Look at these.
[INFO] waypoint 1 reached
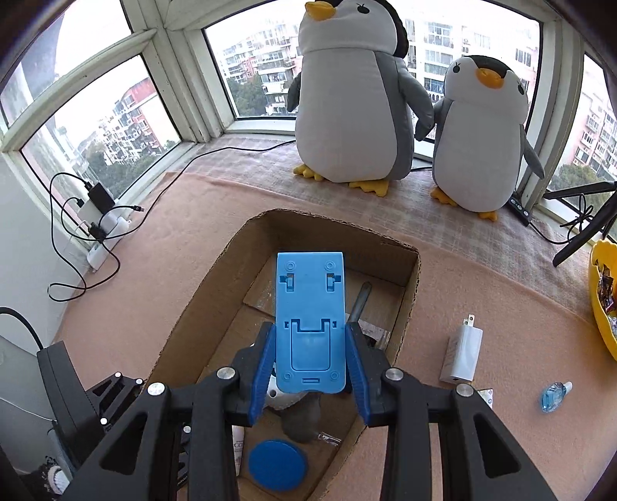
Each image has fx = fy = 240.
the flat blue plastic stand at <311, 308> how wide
Around 35 mm.
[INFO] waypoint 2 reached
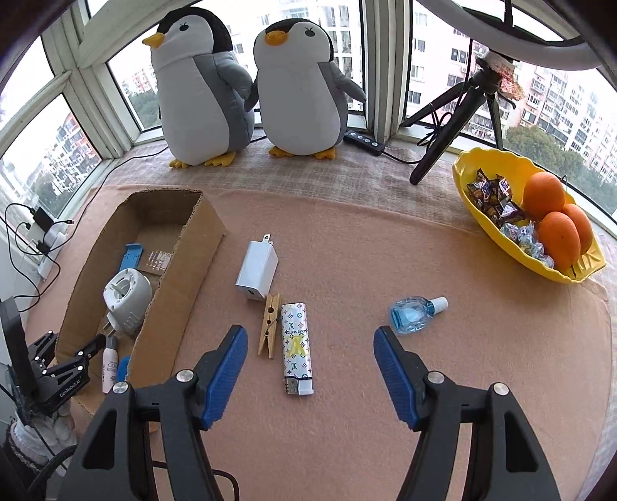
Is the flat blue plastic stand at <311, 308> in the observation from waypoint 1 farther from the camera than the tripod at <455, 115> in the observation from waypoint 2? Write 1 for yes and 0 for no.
0
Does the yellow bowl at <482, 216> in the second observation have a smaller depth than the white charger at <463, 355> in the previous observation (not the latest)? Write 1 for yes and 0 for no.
0
